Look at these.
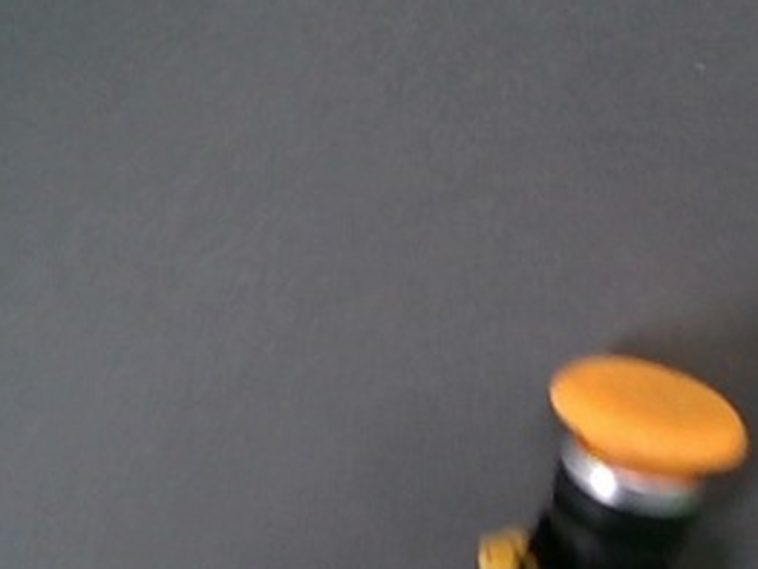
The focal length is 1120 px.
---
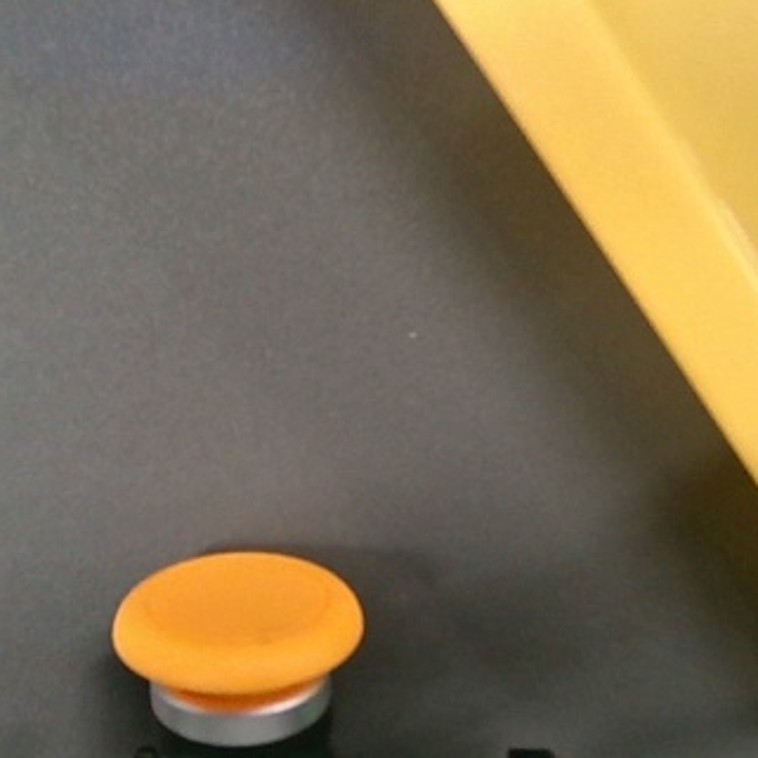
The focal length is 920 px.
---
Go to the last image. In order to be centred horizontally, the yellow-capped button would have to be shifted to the right.
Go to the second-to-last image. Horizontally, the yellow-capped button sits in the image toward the right.
